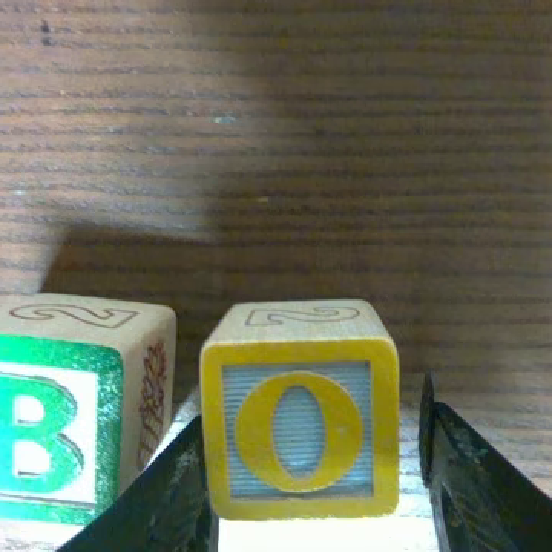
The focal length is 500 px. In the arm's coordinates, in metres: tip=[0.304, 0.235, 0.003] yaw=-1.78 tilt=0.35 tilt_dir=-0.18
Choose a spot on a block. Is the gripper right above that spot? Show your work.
Block: pixel (296, 354)
Where the gripper would land: (309, 456)
Gap right in the picture ≈ -0.002 m
Gap up in the picture ≈ 0.024 m
Picture right, in the arm's axes = (cos(yaw), sin(yaw)) = (cos(-1.78), sin(-1.78)) = (-0.208, -0.978)
Picture up, in the arm's axes = (-sin(yaw), cos(yaw)) = (0.978, -0.208)
Move = gap right × picture right + gap up × picture up = -0.002 × (-0.208, -0.978) + 0.024 × (0.978, -0.208) = (0.024, -0.003) m
Goal = tip + move = (0.304, 0.235) + (0.024, -0.003) = (0.328, 0.232) m
Distance to move = √(0.024² + (-0.003)²) = 0.024 m
Lined up (within 0.02 m)? 0.024 ≥ 0.02, so no
